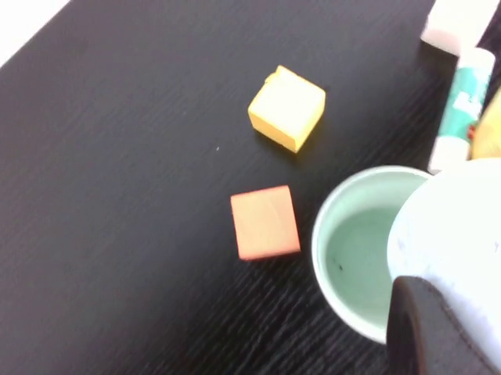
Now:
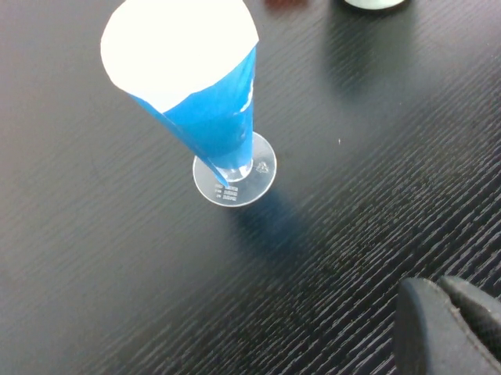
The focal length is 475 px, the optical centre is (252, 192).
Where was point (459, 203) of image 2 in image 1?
out of view
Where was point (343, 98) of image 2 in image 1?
out of view
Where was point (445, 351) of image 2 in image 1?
on the gripper
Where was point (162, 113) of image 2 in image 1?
out of view
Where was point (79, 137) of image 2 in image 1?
out of view
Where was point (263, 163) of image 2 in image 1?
out of view
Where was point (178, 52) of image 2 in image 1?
out of view
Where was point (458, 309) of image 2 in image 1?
on the gripper
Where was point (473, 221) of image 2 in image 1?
out of view
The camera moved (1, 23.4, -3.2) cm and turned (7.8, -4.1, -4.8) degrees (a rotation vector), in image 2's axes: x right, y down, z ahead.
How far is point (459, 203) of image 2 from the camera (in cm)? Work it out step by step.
Same point in image 1: out of view, so can't triangulate
Depth ≈ 27.8 cm
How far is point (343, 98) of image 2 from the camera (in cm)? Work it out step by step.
Same point in image 1: out of view, so can't triangulate
Depth ≈ 31.8 cm
